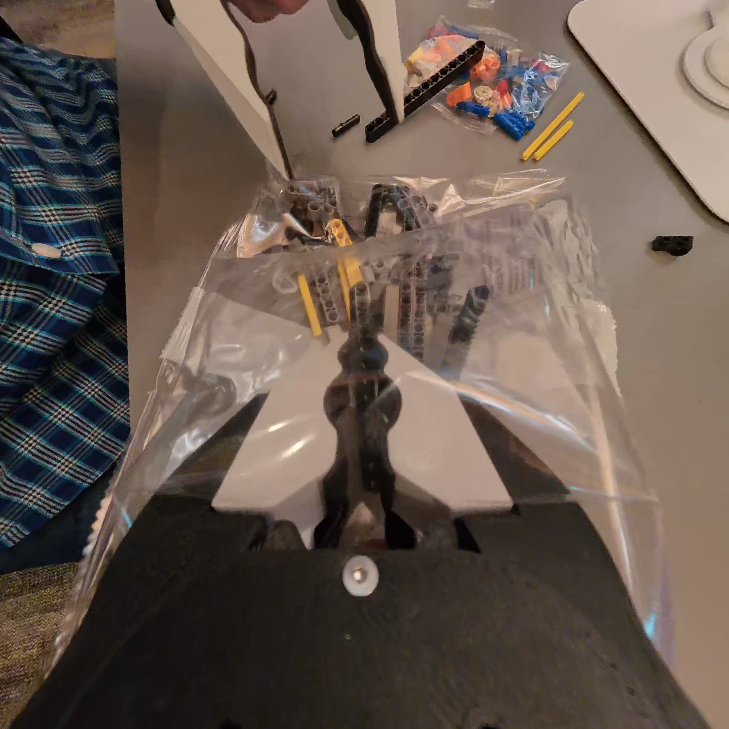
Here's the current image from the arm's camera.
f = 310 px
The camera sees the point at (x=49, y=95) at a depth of 9 in.
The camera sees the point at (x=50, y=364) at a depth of 7 in.
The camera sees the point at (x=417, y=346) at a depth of 6 in.
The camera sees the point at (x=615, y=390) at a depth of 6 in.
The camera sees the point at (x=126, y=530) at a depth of 6 in.
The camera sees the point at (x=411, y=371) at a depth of 4 in.
